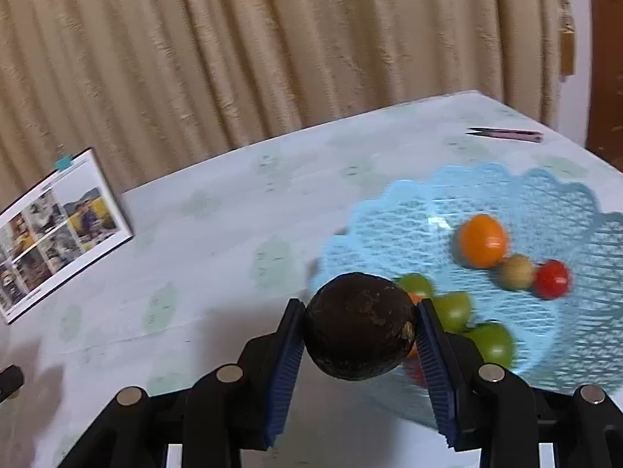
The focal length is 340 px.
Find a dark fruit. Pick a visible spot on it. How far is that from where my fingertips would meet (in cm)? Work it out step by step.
Where the fingertips would meet: at (359, 317), depth ~ 12.9 cm
Dark fruit: at (359, 319), depth ~ 10.3 cm
Forward = object depth - fingertip depth = 10.3 - 12.9 = -2.6 cm
Right of the fingertips ~ 0.0 cm
Down from the fingertips ~ -0.7 cm
Straight-line distance = sqrt(forward**2 + right**2 + down**2) = sqrt((-2.6)**2 + 0.0**2 + (-0.7)**2) = 2.7 cm
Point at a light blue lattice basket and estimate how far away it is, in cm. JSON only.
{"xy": [589, 337], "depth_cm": 16.6}
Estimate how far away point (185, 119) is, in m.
0.740
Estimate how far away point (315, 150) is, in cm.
47.7
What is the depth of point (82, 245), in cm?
36.6
